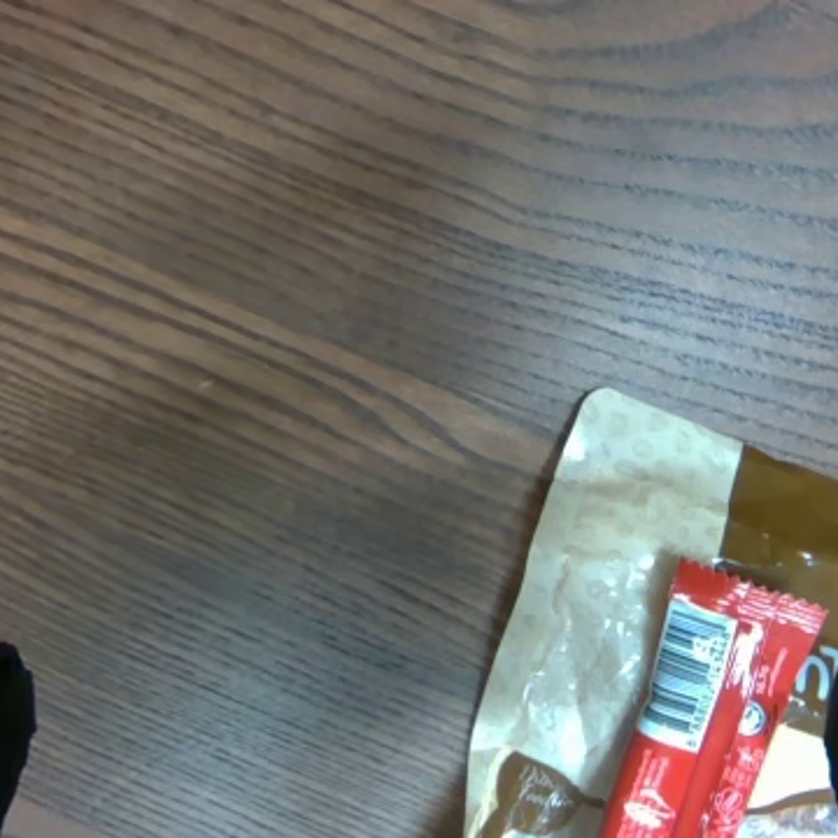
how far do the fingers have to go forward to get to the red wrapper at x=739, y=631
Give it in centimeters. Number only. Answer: 6.2
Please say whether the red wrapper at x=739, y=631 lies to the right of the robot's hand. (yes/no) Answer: yes
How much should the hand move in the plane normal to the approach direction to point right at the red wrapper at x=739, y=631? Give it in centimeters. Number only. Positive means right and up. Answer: [7.3, -4.6]
